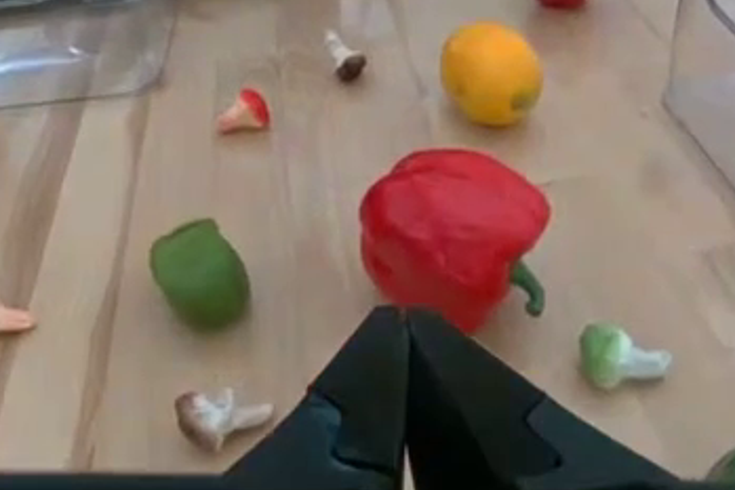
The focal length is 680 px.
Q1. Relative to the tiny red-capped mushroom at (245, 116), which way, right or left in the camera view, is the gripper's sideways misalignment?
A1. right

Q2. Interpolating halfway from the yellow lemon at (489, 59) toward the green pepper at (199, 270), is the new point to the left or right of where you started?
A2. left

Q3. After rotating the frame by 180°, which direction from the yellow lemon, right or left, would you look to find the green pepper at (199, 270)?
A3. right

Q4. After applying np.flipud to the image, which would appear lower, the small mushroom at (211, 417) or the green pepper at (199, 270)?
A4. the green pepper

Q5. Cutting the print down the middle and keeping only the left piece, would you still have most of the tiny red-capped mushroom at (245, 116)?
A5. yes

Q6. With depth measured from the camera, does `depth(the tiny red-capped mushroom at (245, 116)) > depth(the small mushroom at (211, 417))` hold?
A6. yes

